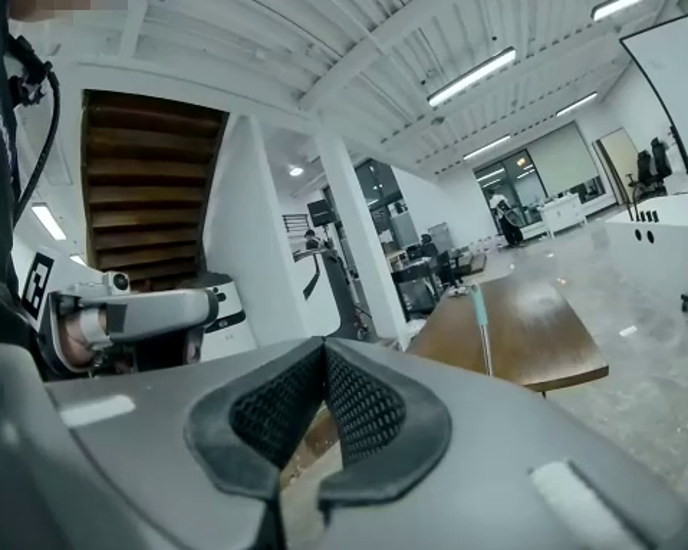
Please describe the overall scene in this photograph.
The photograph shows a bright, white-walled indoor workspace seen through a wide-angle camera, with a grey gripper with dark textured fingers in the foreground. A wooden table stands beyond the gripper, and the underside of a wooden staircase is visible to the left. Desks, office chairs and large windows appear further back beneath a white ceiling with strip lights.
Tell me the distance from the viewpoint to pixel 154,184. Give it in cm. Number only.
155
Give me the depth of pixel 359,76. Give it in cm. Number only.
167
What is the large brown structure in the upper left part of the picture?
A wooden staircase
I'd like the distance from the camera to pixel 198,187. Give it in cm. Number only.
191
Who's closer to the camera, pixel 355,260 or the handle near 479,306?
handle near 479,306
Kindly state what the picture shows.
The picture shows a gripper-mounted camera's view of a spacious white office or workshop with a wooden table and a staircase.
